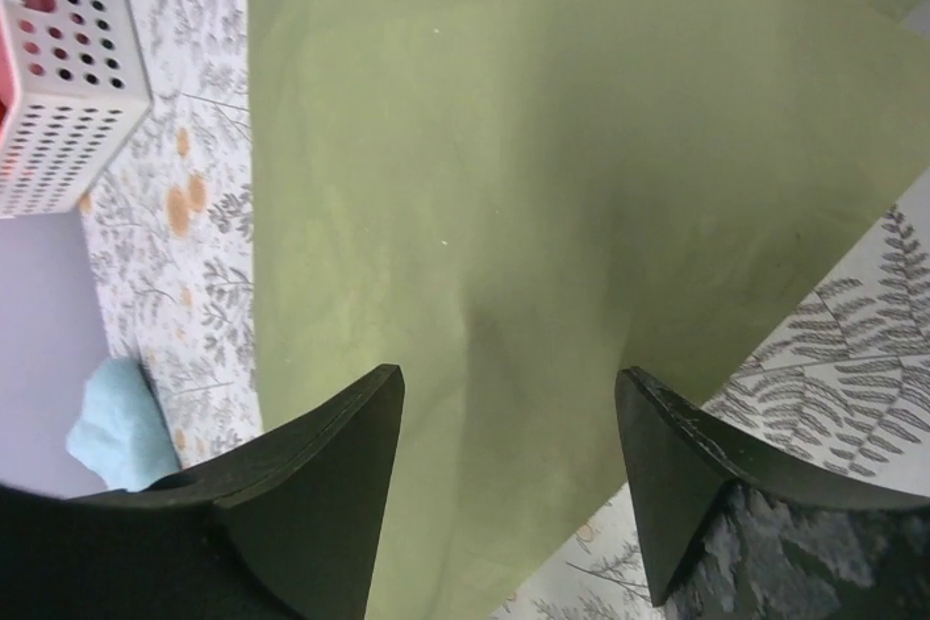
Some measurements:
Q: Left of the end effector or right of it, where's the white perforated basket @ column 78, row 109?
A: left
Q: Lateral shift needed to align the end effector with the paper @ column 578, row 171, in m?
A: 0.022m right
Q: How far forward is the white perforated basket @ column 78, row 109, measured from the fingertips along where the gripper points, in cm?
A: 28.8cm
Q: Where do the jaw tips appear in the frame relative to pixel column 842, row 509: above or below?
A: above
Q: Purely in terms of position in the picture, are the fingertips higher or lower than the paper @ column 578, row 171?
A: lower
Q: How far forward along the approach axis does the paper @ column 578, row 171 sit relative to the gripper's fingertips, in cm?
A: 7.3cm
